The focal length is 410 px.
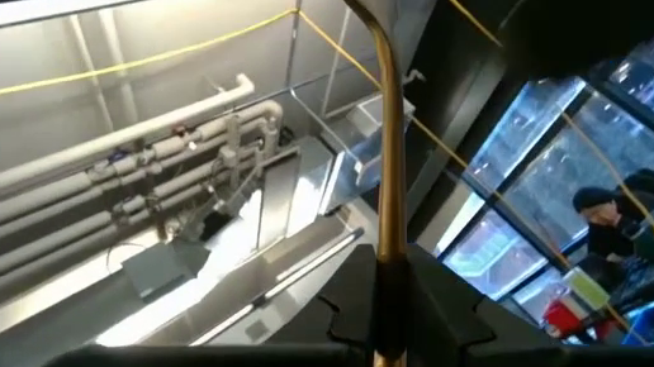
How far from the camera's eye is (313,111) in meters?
3.530

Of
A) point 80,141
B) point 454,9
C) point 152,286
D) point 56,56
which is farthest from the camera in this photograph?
point 454,9

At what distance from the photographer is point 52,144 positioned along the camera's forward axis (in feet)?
7.385

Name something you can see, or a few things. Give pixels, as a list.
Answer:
- gold utensil handle [384,149]

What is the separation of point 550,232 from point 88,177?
364.7 cm

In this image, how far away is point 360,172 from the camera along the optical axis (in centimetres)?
394.3

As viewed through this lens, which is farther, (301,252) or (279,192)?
(301,252)

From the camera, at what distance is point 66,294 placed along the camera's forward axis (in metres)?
2.881

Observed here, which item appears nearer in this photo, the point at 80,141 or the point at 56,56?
the point at 56,56

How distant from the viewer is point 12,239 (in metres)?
2.496

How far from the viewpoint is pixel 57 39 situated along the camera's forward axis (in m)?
1.914

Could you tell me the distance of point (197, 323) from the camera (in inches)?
152.40

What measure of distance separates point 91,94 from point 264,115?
1177 millimetres

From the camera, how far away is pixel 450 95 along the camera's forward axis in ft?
12.327

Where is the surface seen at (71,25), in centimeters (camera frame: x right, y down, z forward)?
(-114.4, -70.8, 190.3)

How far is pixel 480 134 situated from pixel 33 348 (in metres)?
3.863

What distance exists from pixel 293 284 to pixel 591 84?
10.729ft

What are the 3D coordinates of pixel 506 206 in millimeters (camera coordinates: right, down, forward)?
(1766, 230, 3928)
